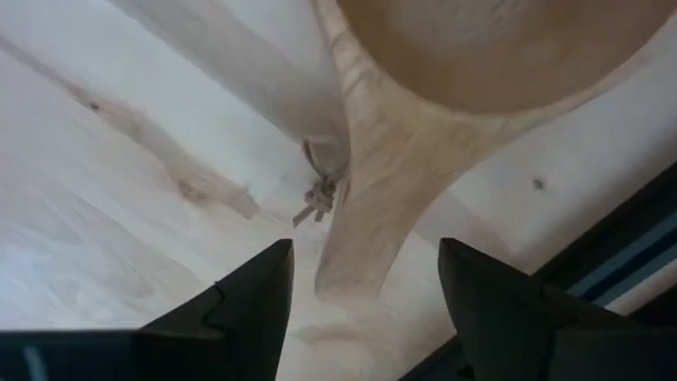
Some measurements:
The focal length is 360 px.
[request] From the camera, how far is the surface at (453, 267)? Give it in centimeters.
[reply] 9.4
[request] Is it the surface at (359, 224) or the surface at (228, 23) that's farther from the camera?
[reply] surface at (228, 23)
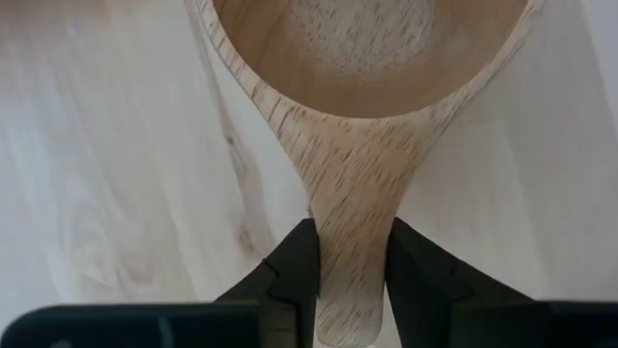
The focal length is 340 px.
[request] From the camera, how far is the surface at (92, 67)? Give it in centimeters.
[reply] 20.8
[request] Is it the surface at (357, 230) or the surface at (472, 182) that's farther from the camera?
[reply] surface at (472, 182)
